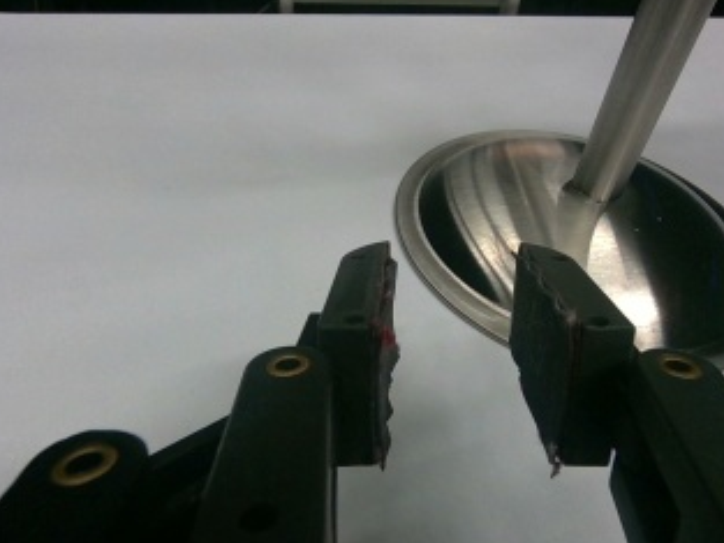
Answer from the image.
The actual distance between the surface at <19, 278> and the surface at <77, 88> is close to 5 in.
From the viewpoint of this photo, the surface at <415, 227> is 7 in away.
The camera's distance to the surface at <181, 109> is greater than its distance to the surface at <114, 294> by 3 in.
